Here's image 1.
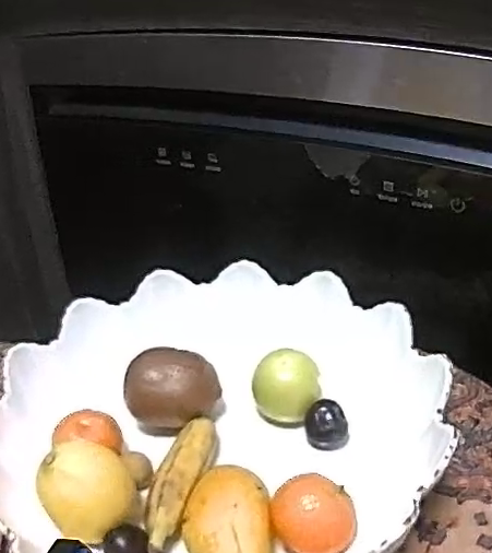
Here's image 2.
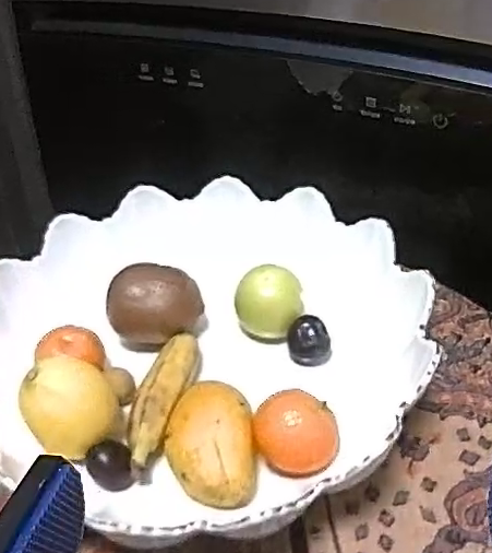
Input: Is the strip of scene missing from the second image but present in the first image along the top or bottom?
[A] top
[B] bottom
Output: [A]
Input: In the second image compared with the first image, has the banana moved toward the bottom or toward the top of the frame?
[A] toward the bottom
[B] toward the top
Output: [B]
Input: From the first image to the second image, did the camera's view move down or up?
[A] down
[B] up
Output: [A]
